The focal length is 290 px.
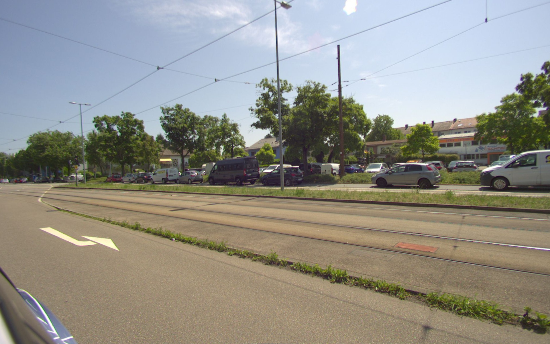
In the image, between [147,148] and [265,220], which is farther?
[147,148]

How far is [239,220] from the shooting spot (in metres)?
9.26

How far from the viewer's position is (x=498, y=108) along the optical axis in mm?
35861

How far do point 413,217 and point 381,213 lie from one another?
3.53ft

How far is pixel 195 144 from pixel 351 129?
71.0 feet

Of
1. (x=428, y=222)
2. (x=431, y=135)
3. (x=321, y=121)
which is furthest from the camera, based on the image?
(x=431, y=135)

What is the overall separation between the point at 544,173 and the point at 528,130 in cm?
2629

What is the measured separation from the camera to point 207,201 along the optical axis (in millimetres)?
15531

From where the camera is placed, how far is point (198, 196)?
1797cm

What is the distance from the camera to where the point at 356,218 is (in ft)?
28.5

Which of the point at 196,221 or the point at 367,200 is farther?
the point at 367,200

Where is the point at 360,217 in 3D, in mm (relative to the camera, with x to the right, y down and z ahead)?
(2731, 1366, 8673)

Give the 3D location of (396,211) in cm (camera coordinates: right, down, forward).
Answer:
(417, 129, 950)

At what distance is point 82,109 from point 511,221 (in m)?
42.7

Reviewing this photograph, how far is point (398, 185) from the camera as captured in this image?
57.9 ft

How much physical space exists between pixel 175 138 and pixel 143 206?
928 inches

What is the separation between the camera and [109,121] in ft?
175

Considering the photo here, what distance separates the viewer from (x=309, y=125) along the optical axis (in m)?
24.1

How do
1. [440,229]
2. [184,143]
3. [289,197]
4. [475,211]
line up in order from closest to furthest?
[440,229]
[475,211]
[289,197]
[184,143]

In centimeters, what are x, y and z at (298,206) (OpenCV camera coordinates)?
(117, 144, 1197)

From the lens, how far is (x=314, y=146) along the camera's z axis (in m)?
26.1

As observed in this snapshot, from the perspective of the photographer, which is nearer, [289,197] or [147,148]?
[289,197]

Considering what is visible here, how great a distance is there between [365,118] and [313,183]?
97.8 feet
